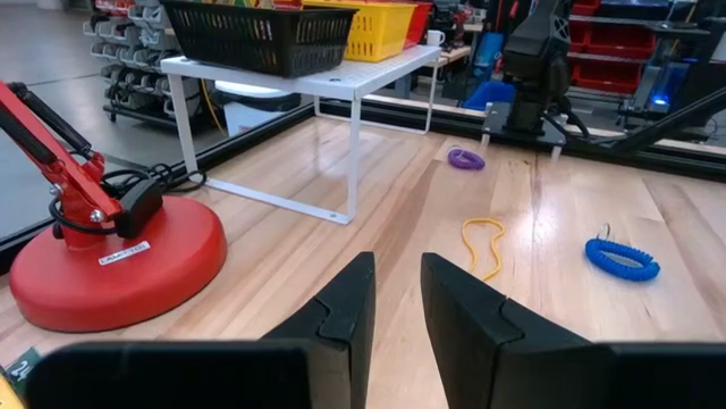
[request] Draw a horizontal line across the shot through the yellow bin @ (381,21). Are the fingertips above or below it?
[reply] below
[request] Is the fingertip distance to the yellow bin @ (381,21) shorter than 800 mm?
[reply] yep
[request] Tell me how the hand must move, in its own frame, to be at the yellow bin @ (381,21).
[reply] right by 5 mm / up by 107 mm / forward by 319 mm
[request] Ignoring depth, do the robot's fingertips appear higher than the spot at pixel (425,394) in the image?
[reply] yep
